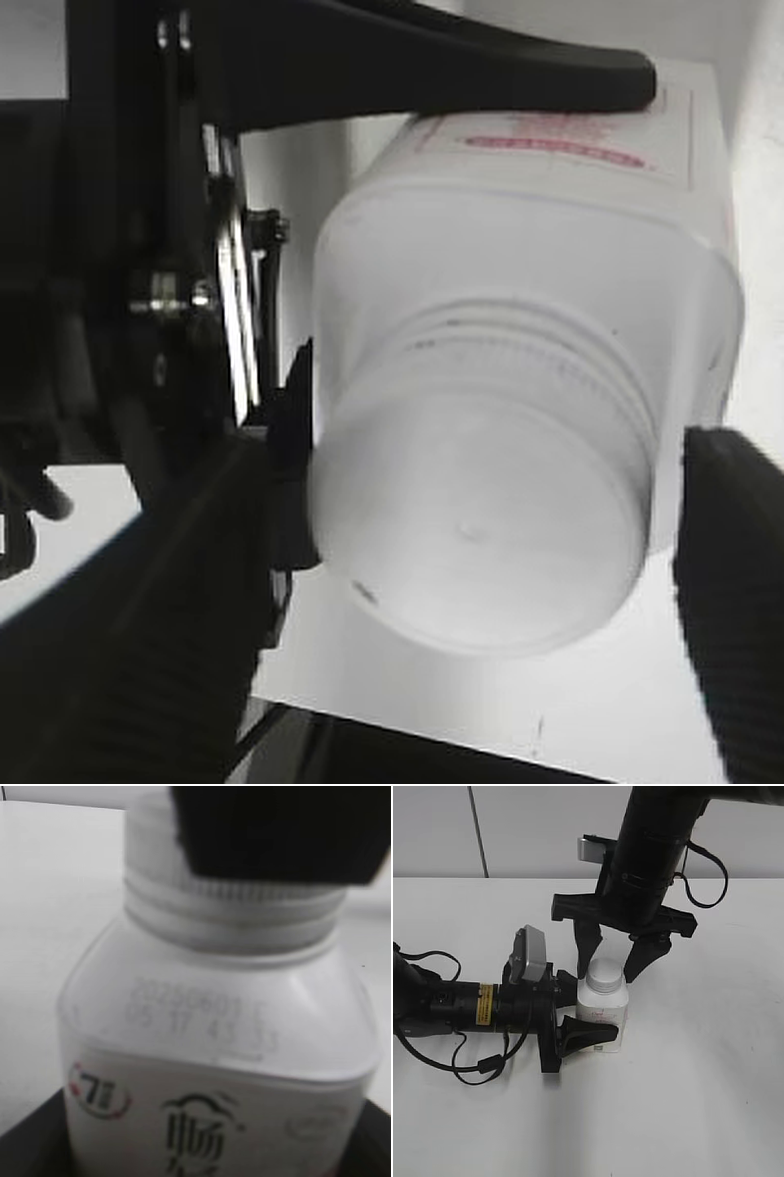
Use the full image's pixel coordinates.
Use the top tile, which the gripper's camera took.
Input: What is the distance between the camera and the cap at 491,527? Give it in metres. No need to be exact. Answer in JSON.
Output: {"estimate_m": 0.12}
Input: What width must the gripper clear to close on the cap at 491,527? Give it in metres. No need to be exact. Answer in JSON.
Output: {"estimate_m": 0.04}
